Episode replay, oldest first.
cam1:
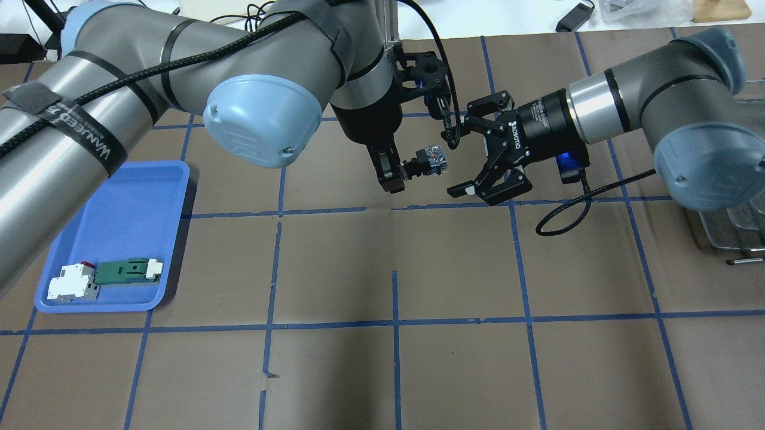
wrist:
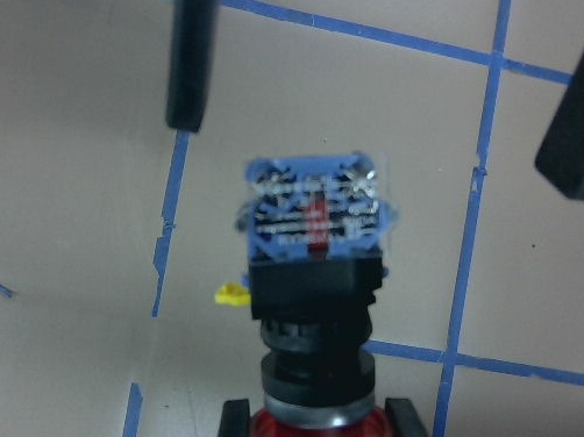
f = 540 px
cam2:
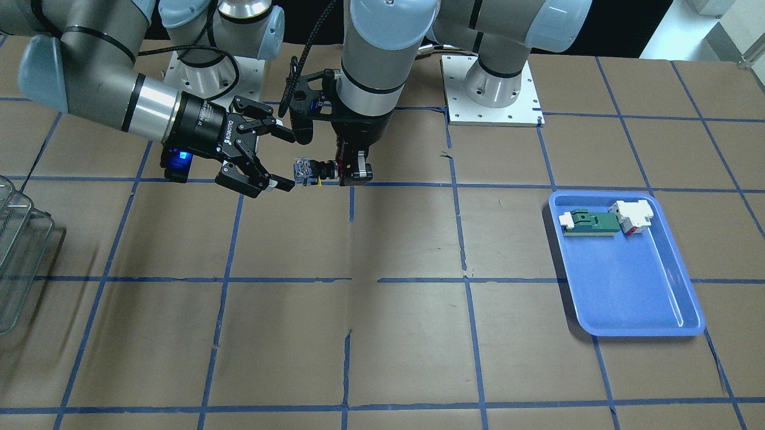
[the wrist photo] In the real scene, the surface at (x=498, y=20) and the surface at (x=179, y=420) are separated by 0.412 m, point to point.
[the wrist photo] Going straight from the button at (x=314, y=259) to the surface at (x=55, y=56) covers 0.361 m.
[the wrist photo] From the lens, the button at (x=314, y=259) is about 0.120 m away.
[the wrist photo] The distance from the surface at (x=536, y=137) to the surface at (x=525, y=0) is 0.116 m.
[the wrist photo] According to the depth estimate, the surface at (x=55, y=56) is 0.402 m from the camera.
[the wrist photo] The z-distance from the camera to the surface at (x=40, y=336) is 0.389 m.
